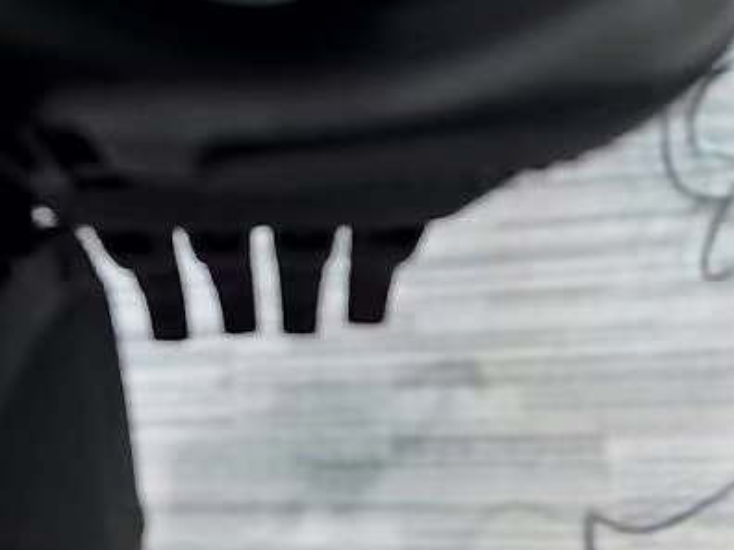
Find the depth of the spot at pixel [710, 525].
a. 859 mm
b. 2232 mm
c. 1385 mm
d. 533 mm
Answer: d
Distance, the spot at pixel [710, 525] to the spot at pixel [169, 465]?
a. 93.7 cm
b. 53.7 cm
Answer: b
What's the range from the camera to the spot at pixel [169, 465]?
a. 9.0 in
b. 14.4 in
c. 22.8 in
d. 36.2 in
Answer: c
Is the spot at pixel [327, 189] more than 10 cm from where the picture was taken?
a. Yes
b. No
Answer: b
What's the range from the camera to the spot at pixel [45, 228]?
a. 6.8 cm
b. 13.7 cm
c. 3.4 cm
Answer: a
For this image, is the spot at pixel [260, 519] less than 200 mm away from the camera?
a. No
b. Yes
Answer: a
